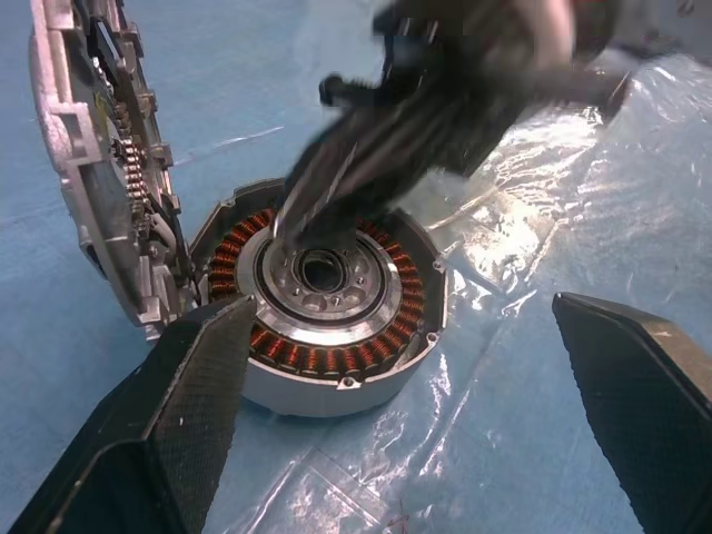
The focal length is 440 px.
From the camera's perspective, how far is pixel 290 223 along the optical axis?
0.131 m

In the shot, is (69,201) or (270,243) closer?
(69,201)

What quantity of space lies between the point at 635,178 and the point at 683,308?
0.445 ft

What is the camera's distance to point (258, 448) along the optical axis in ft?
0.454

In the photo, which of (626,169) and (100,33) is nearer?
(100,33)

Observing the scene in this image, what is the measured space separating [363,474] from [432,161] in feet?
0.337

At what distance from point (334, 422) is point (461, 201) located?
0.156m

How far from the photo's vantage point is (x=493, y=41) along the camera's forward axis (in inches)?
4.91

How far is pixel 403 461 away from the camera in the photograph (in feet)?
0.480

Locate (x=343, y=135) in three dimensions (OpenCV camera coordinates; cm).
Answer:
(-0.4, -4.0, 12.7)

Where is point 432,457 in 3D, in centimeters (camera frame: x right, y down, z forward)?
(2.6, 6.4, 14.9)

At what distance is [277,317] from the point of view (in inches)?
5.54

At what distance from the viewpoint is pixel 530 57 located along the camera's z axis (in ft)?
0.415

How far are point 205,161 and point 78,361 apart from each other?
4.75 inches

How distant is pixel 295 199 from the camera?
0.129 m

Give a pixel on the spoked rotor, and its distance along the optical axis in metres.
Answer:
[323,279], 0.155 metres

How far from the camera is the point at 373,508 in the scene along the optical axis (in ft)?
0.441

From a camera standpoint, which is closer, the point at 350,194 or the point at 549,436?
the point at 350,194
